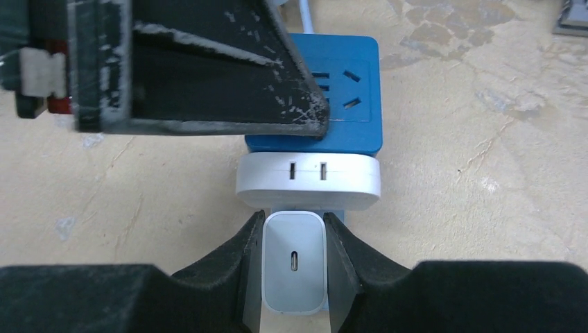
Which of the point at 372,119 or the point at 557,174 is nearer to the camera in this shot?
the point at 372,119

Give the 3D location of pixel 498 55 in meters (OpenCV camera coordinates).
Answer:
(0.149, -0.086, 0.224)

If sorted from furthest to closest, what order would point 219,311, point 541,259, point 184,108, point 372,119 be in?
1. point 541,259
2. point 372,119
3. point 184,108
4. point 219,311

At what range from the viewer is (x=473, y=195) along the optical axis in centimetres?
19.7

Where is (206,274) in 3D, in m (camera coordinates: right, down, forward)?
(-0.023, 0.026, 0.074)

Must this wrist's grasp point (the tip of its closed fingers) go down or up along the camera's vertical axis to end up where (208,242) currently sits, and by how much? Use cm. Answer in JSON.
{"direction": "down", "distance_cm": 2.3}

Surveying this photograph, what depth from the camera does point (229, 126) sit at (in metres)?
0.090

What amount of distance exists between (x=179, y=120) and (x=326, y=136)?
0.200 feet

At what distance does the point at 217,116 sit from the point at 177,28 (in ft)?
0.082

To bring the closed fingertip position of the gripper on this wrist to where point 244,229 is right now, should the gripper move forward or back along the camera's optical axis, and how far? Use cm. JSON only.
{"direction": "back", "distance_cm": 2.8}

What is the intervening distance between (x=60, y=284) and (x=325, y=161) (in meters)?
0.098

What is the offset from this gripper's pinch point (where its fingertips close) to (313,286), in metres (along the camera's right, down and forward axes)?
(0.007, 0.021, -0.026)

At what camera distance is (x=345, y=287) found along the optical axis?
8.8 cm

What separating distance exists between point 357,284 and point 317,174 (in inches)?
2.17

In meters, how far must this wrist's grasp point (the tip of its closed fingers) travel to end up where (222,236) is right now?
0.080

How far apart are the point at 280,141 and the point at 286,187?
0.019 metres

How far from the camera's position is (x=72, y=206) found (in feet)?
0.738

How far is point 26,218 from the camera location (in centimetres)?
22.6

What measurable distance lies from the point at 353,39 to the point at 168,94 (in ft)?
0.305

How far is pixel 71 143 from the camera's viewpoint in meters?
0.241

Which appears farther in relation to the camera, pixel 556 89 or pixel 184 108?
pixel 556 89

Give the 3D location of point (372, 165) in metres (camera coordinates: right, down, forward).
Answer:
(0.030, -0.002, 0.125)

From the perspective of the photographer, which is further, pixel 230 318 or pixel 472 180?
pixel 472 180

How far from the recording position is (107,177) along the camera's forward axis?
22.8 centimetres

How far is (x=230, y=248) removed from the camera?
9.7cm

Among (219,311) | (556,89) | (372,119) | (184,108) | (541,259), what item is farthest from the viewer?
(556,89)

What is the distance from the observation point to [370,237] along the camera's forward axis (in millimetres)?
196
